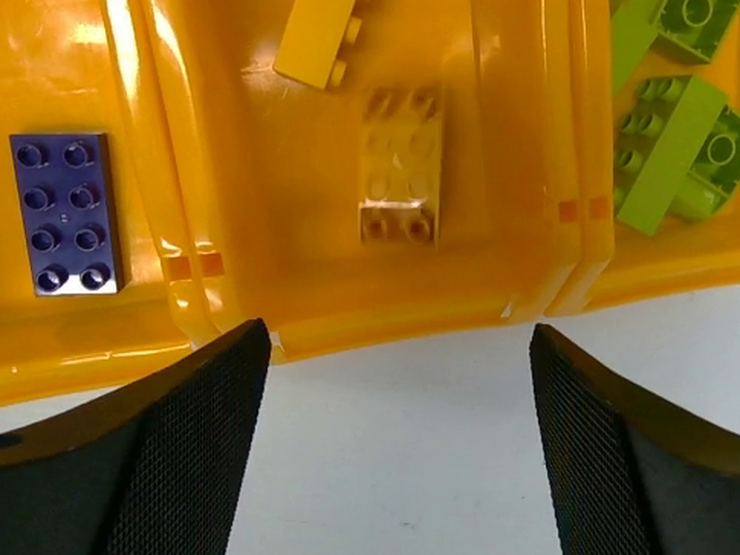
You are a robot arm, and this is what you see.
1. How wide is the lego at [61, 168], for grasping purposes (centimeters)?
Approximately 3.3 cm.
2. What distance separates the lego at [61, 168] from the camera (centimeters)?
Approximately 22.6 cm.
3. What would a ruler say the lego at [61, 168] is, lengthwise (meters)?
Approximately 0.061 m.
